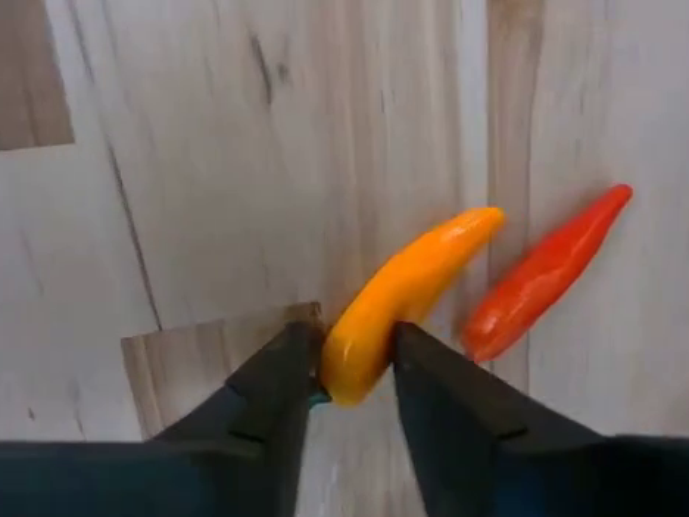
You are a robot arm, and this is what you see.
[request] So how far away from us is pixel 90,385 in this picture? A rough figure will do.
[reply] ~9 cm.
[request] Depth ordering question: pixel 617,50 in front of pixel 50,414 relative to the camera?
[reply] No.
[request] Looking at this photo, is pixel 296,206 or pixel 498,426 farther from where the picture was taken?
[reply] Pixel 296,206.
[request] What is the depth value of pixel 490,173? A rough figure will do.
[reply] ~11 cm.
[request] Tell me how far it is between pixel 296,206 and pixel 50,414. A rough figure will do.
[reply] ~7 cm.
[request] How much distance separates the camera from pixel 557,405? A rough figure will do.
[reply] ~14 cm.
